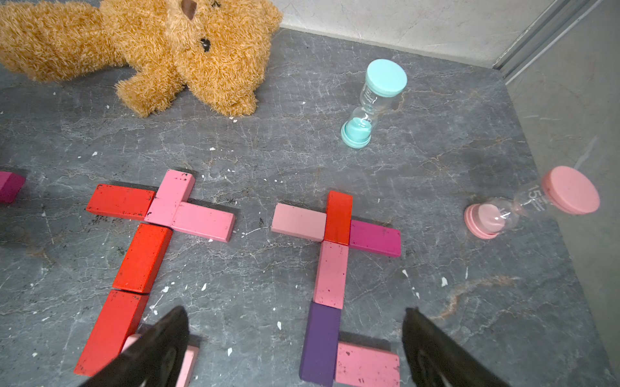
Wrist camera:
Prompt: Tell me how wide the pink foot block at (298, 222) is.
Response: about 31 mm

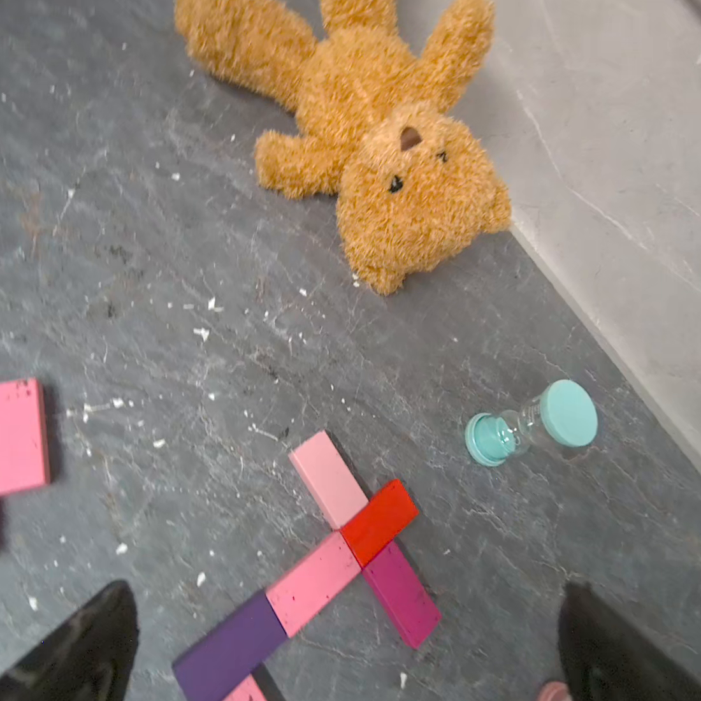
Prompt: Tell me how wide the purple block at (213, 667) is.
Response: about 32 mm

